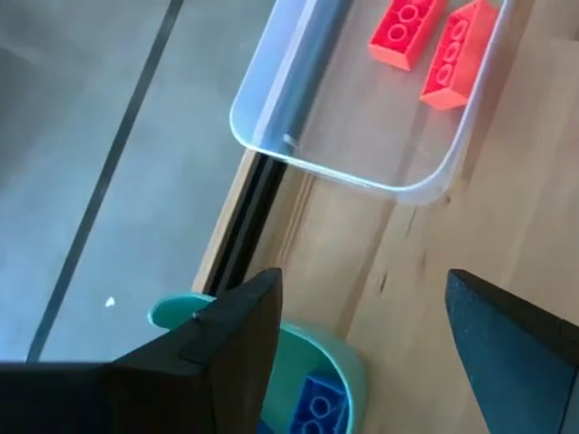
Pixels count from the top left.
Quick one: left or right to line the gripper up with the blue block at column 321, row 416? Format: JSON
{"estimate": "left"}
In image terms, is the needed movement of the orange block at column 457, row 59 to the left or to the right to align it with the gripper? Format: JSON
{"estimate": "left"}
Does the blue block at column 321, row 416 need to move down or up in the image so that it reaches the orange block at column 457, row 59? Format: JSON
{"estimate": "up"}
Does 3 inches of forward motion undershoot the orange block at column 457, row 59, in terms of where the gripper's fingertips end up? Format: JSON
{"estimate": true}
